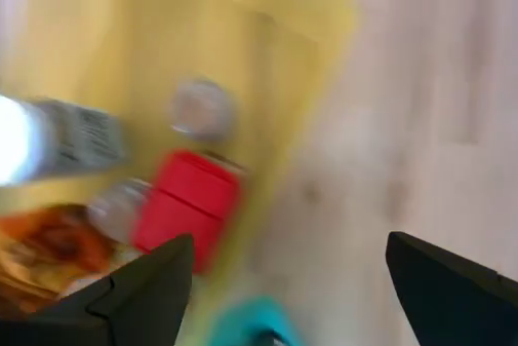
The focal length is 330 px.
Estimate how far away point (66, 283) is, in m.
0.198
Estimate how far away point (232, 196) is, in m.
0.190
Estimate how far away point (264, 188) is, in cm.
26.8
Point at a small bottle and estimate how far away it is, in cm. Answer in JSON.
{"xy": [16, 142], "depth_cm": 16.2}
